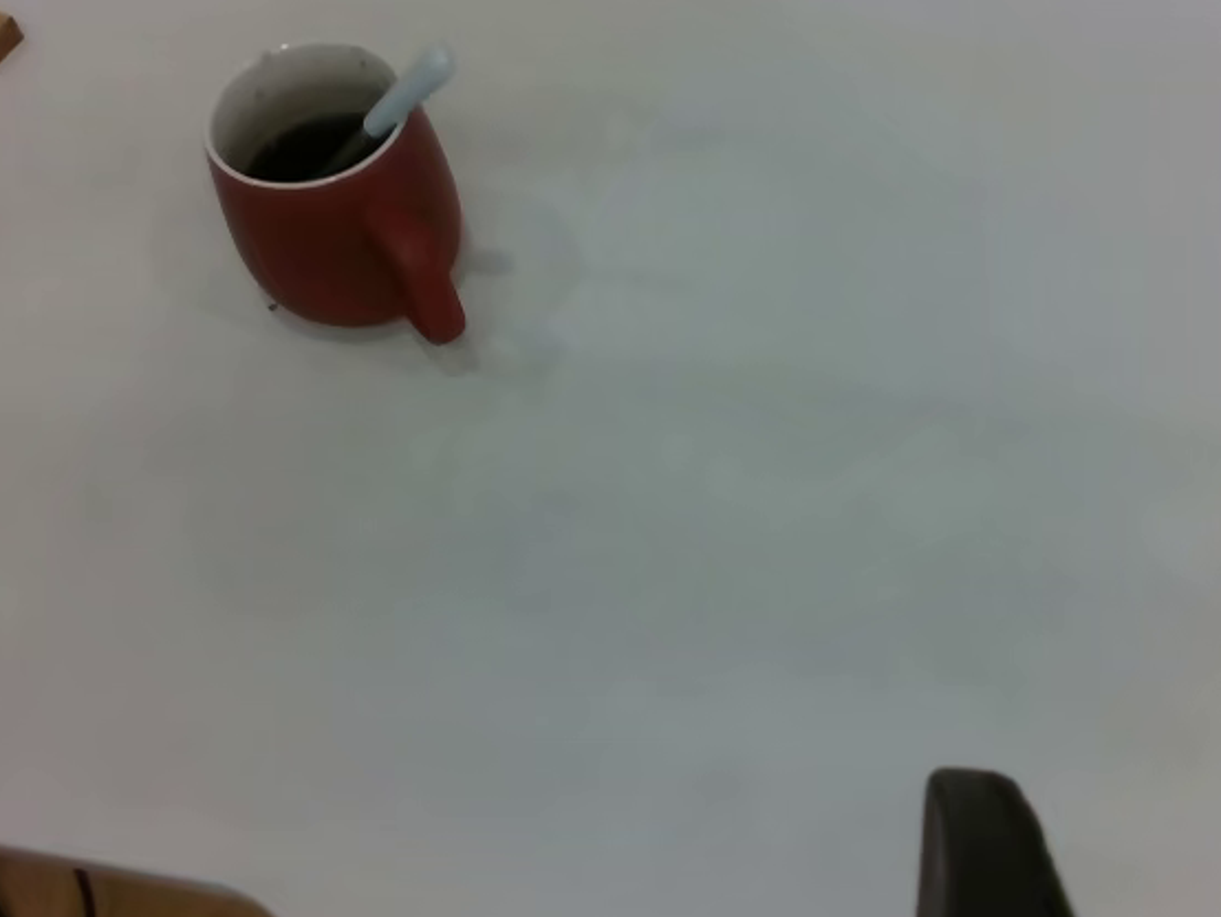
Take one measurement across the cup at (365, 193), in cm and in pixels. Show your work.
Actual size ≈ 9.1 cm
Opposite edges: (234, 237), (445, 167)
Size in pixels = √((445 − 234)² + (237 − 167)²) = 222 px
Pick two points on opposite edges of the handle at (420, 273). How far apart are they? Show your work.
Actual size ≈ 6.0 cm
Opposite edges: (391, 207), (450, 340)
Size in pixels = √((450 − 391)² + (340 − 207)²) = 145 px
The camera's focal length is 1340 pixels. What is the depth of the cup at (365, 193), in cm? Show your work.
Depth = focal length × actual size / size in pixels = 1340 × 9.1 / 222 = 54.9 cm
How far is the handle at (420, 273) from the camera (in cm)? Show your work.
Depth = focal length × actual size / size in pixels = 1340 × 6.0 / 145 = 55.4 cm
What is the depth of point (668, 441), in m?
0.56
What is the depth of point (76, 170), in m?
0.64
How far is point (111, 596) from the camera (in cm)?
53.0
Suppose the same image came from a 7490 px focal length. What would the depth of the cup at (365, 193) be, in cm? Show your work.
Depth = focal length × actual size / size in pixels = 7490 × 9.1 / 222 = 307.0 cm
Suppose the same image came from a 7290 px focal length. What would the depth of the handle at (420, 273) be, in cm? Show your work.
Depth = focal length × actual size / size in pixels = 7290 × 6.0 / 145 = 301.7 cm
